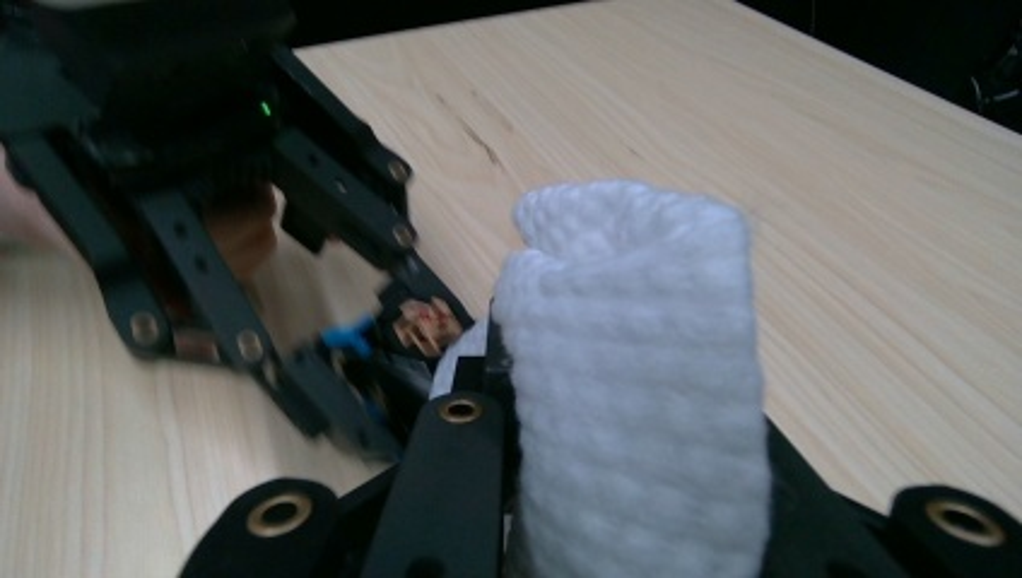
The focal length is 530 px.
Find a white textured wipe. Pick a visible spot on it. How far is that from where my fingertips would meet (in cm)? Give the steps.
Where the fingertips would meet: pixel (551, 319), depth ≈ 11.2 cm
White textured wipe: pixel (625, 386), depth ≈ 6.6 cm
Ahead = object depth - fingertip depth = 6.6 - 11.2 = -4.6 cm
Right of the fingertips ≈ 0.6 cm
Down from the fingertips ≈ 0.6 cm
Total distance = sqrt(ahead^2 + right^2 + down^2) = sqrt((-4.6)^2 + 0.6^2 + 0.6^2) = 4.7 cm
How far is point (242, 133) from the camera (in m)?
0.143
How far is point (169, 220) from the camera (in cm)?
12.9
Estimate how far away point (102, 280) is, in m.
0.120
